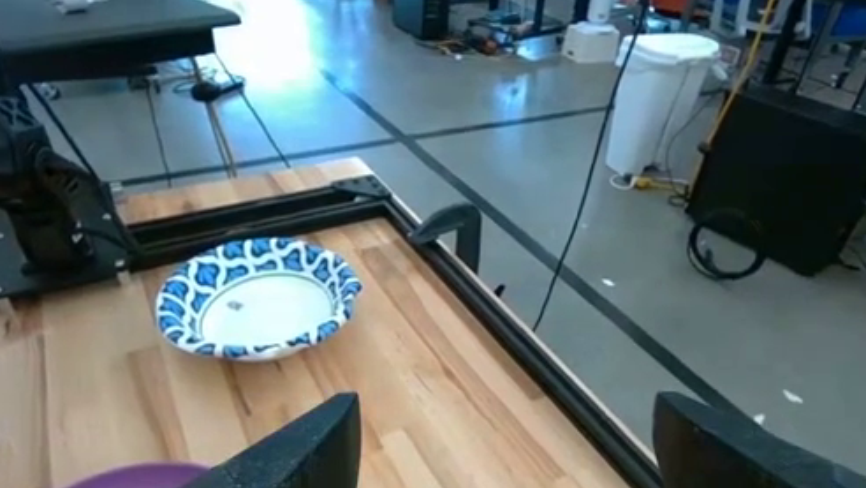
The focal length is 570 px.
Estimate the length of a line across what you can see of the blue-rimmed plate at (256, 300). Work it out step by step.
True size ~ 18.0 cm
Edge pixels: (157, 299), (354, 299)
Size in pixels = 354 - 157 = 197 px
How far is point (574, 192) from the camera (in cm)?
265.2
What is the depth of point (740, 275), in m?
2.16
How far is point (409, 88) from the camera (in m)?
3.54
